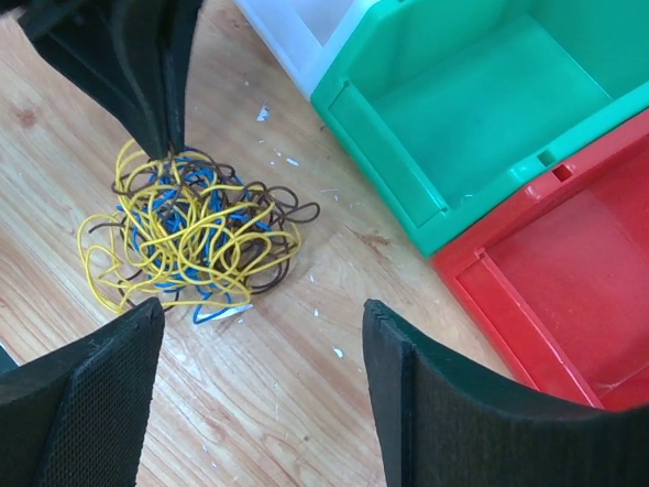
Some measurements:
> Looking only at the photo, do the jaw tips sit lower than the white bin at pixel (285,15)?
yes
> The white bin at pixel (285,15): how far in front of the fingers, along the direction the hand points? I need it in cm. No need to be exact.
~22cm
